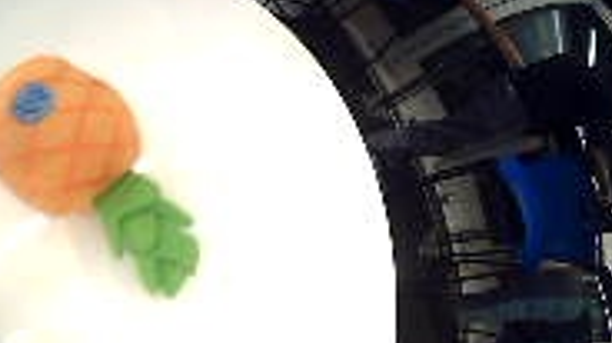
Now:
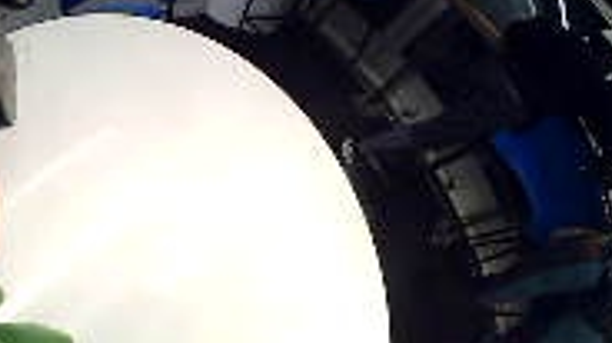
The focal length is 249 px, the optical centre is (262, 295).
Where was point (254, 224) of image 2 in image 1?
[276, 195]
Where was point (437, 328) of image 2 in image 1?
[412, 336]
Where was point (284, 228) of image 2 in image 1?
[307, 205]
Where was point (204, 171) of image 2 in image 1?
[228, 124]
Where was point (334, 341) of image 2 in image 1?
[342, 338]
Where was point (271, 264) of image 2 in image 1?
[289, 243]
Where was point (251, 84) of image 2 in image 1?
[288, 50]
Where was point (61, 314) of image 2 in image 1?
[29, 269]
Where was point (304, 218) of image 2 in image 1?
[328, 198]
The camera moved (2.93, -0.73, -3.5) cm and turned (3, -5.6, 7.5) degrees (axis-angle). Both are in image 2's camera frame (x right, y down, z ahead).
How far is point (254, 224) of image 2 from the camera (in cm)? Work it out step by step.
In image 1: (276, 195)
Lens distortion: small
Without the rotation = (276, 195) rotated by (-3, 5.6, -7.5) degrees = (288, 207)
Disparity in x = 288 − 254 = 34 px
Pixels from centre = 288 − 262 = 26 px
Depth = (focal length × move right − pixels from centre × move ahead) ÷ disparity = (249 × 2.93 − 26 × (-3.5)) ÷ 34 = (729.57 − (-91)) ÷ 34 = 820.57 ÷ 34 = 24.1 cm
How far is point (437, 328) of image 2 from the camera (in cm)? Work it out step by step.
In image 1: (412, 336)
Lens distortion: too large to triangulate
Estimated depth ≈ 143.8 cm
